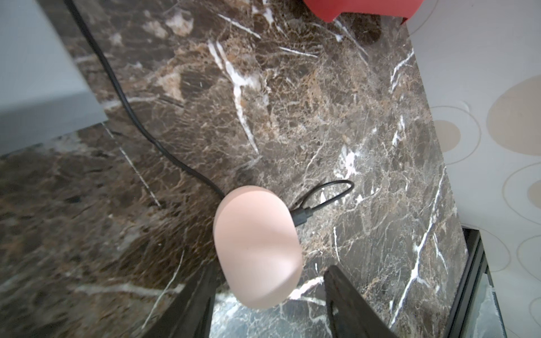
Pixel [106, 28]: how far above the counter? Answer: 0 cm
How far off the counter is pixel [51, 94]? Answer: 3 cm
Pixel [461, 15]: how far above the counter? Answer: 4 cm
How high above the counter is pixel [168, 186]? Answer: 0 cm
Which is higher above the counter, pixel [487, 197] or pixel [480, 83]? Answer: Pixel [480, 83]
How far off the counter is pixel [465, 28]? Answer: 4 cm
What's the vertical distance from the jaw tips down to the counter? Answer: 3 cm
